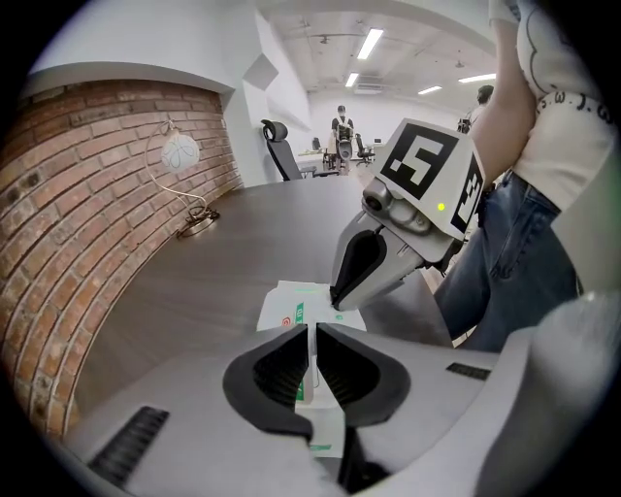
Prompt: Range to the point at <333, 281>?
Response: 168 millimeters.

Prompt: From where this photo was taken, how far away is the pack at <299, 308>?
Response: 163 millimeters.

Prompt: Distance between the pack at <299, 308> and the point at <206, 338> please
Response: 166 millimeters.

